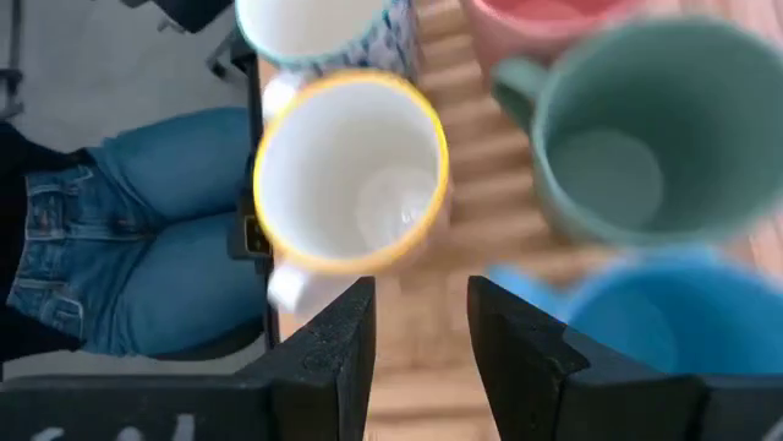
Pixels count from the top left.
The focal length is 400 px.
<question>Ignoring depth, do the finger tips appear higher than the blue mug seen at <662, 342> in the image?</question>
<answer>yes</answer>
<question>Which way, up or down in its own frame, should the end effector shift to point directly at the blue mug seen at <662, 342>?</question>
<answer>down</answer>
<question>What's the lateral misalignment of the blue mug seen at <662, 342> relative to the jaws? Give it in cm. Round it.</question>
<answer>right 13 cm</answer>
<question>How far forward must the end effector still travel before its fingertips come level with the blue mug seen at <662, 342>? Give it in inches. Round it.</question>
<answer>roughly 3 in</answer>
